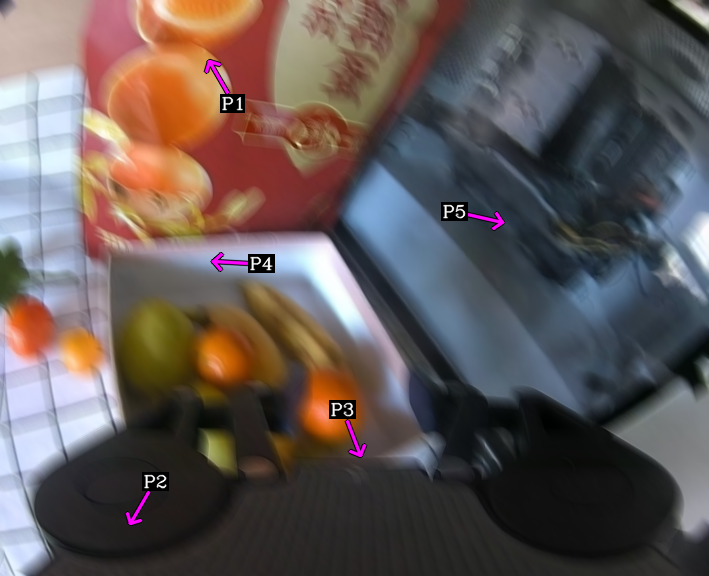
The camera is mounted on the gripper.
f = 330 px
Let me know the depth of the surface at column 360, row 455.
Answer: Approx. 9.3 inches
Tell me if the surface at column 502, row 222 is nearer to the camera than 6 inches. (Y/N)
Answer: N
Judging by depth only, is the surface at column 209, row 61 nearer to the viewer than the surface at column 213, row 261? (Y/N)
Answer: Y
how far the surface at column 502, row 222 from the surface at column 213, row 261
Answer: Approx. 10.8 inches
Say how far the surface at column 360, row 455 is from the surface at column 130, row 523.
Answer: Approx. 8.7 inches
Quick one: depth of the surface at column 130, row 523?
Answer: Approx. 1.5 inches
